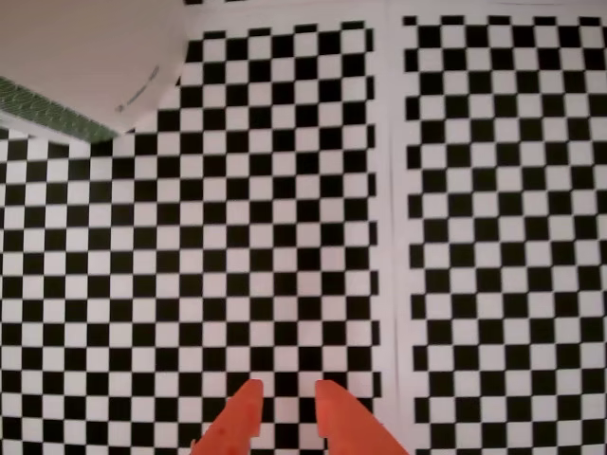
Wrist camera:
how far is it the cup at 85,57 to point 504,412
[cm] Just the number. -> 13.1
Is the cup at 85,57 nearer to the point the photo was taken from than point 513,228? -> yes
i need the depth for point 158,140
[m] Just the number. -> 0.096
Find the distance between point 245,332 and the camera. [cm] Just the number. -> 9.3
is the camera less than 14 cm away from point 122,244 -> yes
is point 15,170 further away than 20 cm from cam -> no
